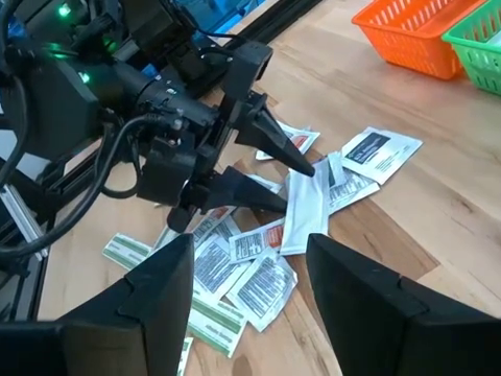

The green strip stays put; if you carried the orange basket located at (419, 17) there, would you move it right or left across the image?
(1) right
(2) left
2
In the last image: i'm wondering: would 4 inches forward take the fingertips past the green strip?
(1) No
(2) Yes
1
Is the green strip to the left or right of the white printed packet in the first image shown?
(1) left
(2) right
1
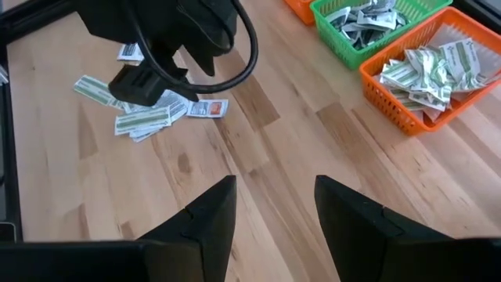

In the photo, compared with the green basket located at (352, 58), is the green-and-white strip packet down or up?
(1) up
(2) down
2
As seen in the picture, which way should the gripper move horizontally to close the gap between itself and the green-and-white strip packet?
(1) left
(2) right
1
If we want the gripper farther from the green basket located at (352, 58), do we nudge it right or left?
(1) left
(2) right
1
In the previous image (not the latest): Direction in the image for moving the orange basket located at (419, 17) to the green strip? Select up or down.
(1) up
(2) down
2
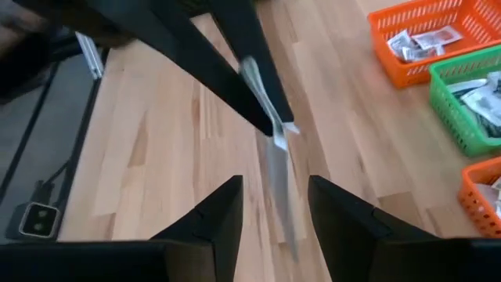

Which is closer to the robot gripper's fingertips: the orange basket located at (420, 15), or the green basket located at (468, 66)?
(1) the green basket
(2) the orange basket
1
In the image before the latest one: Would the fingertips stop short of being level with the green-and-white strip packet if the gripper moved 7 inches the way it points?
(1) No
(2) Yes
2
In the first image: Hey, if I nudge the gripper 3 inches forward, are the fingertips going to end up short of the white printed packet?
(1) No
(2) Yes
2
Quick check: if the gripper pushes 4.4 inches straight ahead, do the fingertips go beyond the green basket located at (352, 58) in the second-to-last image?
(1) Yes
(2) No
2
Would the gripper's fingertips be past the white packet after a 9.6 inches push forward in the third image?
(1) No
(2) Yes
1
